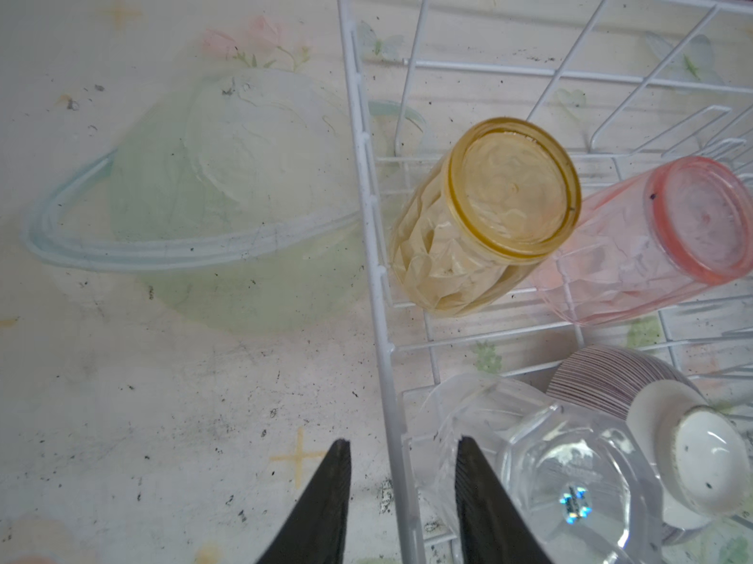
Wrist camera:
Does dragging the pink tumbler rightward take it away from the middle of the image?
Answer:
yes
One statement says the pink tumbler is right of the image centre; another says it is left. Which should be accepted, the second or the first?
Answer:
the first
